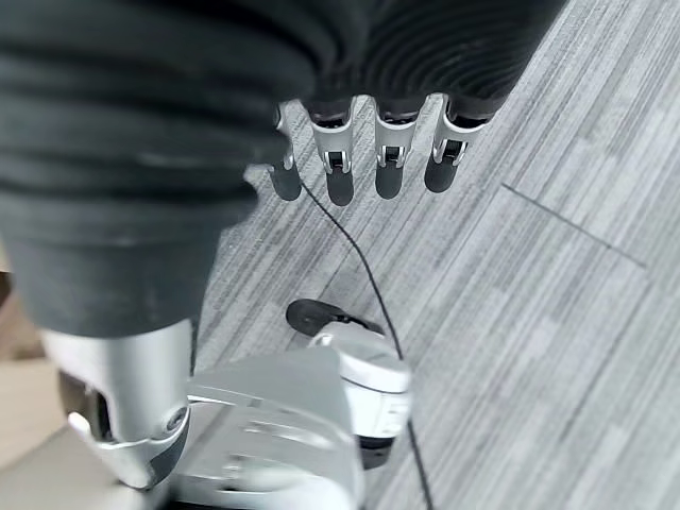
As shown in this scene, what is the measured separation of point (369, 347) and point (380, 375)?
0.035 metres

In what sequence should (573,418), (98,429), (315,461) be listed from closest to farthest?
(98,429)
(315,461)
(573,418)

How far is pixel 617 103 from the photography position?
58.1cm

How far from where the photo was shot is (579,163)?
22.45 inches

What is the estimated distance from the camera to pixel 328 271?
1.865ft

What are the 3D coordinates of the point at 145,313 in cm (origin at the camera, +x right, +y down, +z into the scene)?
(-3.2, 0.8, 6.0)

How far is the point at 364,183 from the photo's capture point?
0.581 m

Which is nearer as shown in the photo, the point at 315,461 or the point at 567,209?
the point at 315,461

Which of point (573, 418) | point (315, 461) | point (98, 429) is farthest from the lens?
point (573, 418)

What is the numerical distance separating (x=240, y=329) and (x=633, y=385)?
640 mm

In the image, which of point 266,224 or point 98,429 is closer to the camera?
point 98,429

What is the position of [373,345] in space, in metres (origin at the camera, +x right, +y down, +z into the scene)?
(0.050, 0.075, 0.334)

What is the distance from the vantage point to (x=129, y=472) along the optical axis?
0.085 meters

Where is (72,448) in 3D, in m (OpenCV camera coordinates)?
(-0.088, 0.063, 0.117)

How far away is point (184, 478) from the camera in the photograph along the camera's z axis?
5.00 inches

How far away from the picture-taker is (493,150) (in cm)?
58.0

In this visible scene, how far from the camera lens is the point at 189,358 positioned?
7.7 cm

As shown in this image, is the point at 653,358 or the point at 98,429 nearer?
the point at 98,429

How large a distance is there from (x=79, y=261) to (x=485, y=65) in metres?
0.090

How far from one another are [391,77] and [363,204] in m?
0.508

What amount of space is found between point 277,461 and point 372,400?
16.7cm

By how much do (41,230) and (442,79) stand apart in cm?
8.7

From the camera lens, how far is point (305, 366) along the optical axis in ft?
0.760
